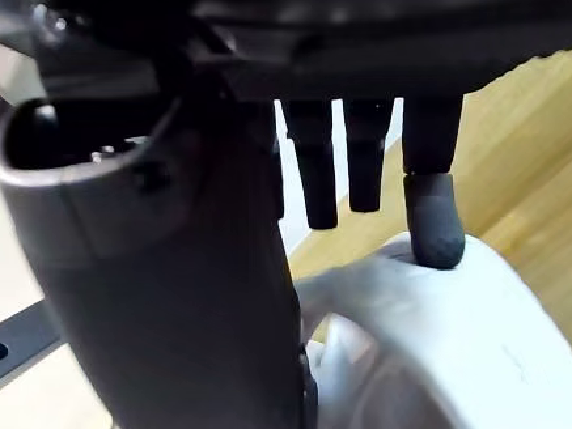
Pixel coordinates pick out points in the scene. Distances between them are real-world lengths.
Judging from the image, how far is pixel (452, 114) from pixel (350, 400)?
The distance is about 8 cm.
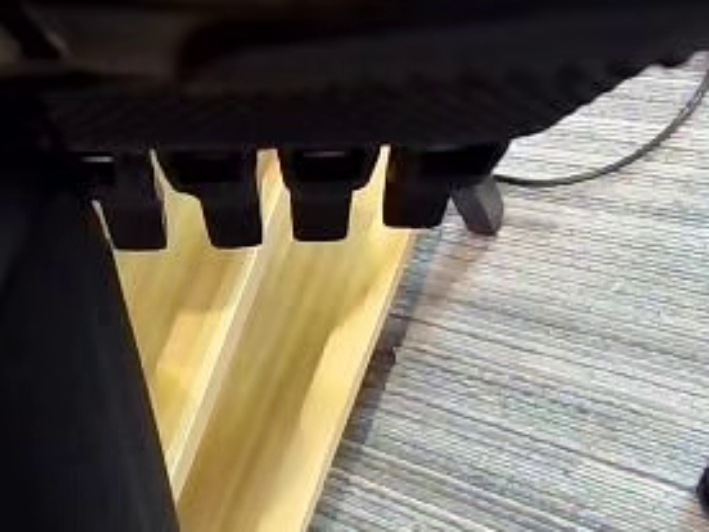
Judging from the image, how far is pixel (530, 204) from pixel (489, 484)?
The distance is about 22 cm.
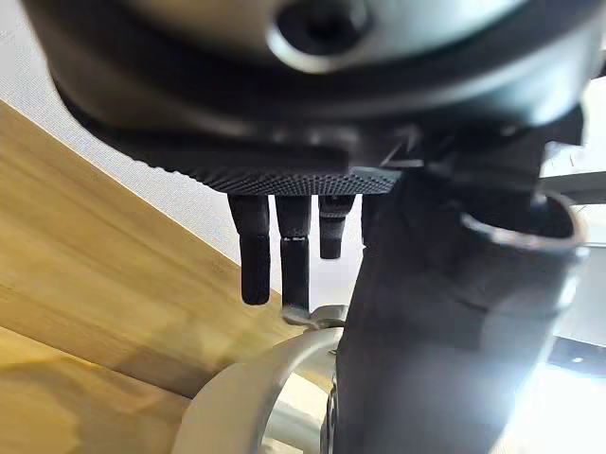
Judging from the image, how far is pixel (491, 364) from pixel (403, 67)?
The distance is about 6 cm.
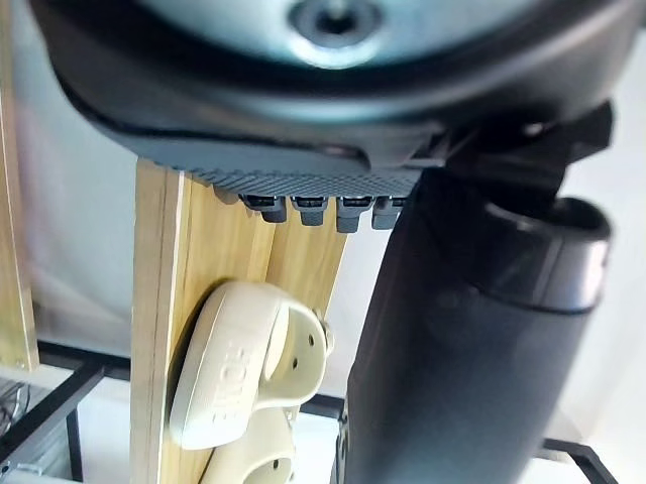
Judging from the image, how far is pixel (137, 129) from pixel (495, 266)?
The distance is about 6 cm.
